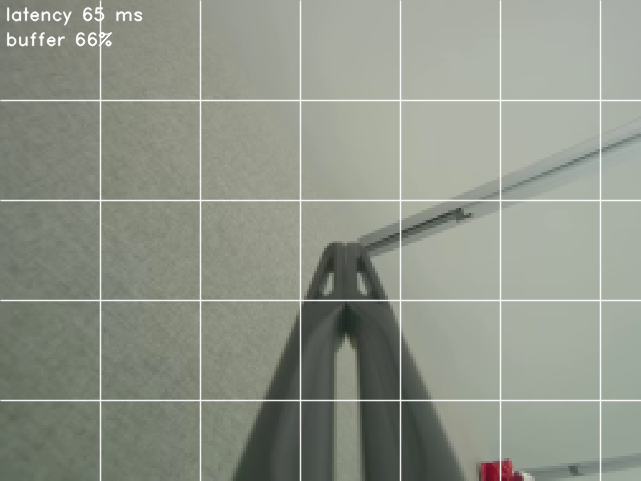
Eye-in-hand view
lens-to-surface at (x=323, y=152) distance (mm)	702
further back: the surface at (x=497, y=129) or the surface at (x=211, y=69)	surface at (x=497, y=129)
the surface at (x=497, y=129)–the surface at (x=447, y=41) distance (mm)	189
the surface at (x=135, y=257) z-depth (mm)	177
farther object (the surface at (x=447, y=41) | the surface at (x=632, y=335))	surface at (x=632, y=335)
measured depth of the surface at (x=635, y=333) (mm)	725
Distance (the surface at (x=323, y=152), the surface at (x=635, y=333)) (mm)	881
